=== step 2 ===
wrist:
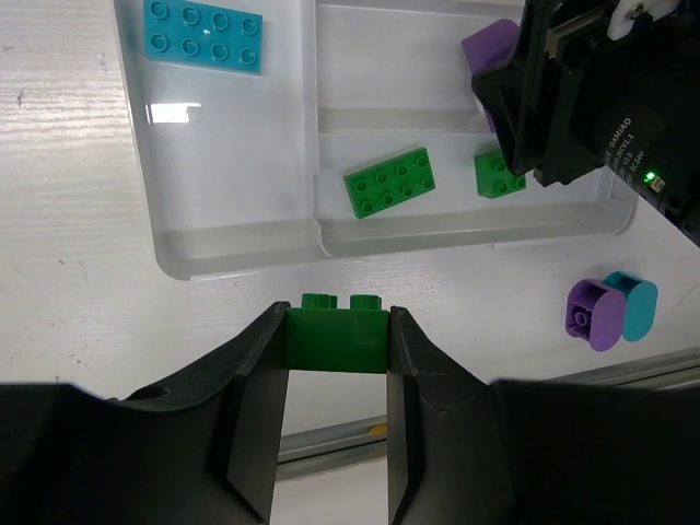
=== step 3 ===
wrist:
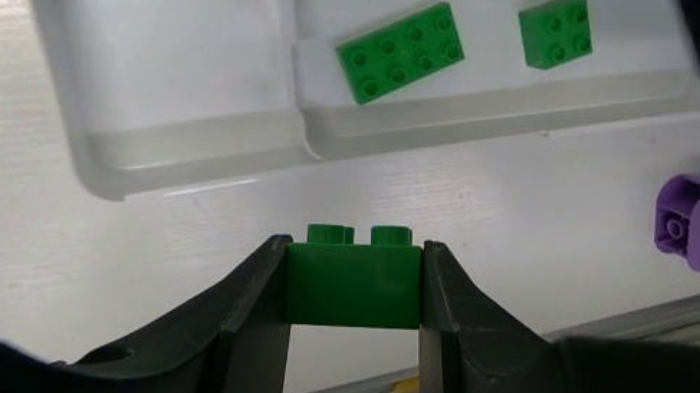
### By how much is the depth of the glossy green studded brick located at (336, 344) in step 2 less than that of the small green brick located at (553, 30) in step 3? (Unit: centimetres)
16.9 cm

